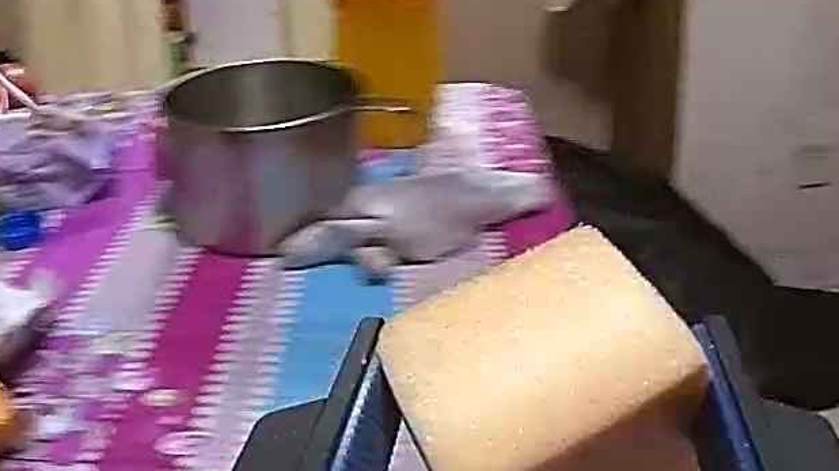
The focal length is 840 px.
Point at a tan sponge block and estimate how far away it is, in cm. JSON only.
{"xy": [549, 386], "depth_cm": 10.1}
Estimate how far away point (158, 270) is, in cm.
47.0
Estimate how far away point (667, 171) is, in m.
1.675
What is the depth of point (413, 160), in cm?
64.9
